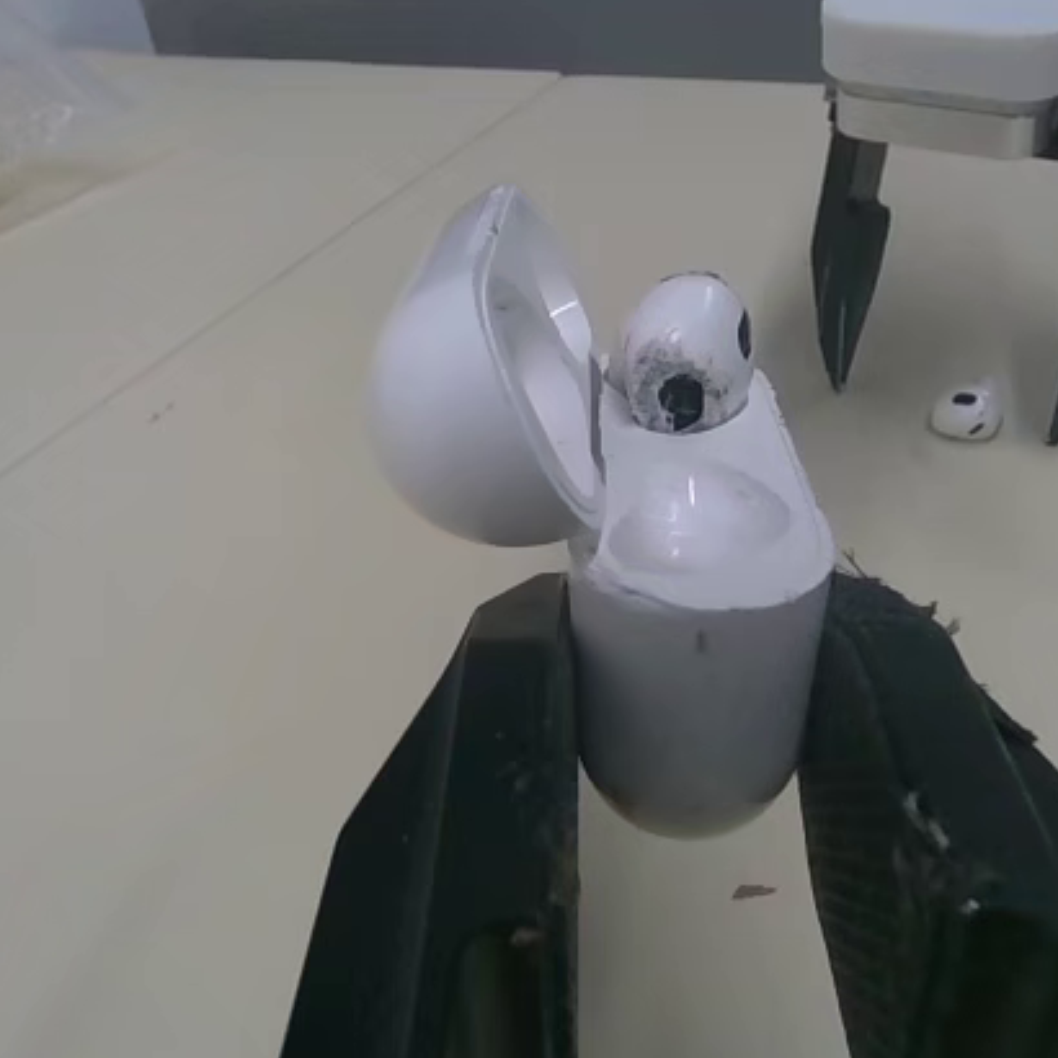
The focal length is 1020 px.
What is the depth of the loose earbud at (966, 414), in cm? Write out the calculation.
True size ~ 1.8 cm
Edges: (930, 414), (999, 414)
Size in pixels = 999 - 930 = 69 px
Distance from the camera = focal length * true size / size in pixels = 1020 * 1.8 / 69 = 26.6 cm
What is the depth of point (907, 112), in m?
0.196
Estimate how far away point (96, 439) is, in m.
0.293
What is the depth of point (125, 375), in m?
0.323
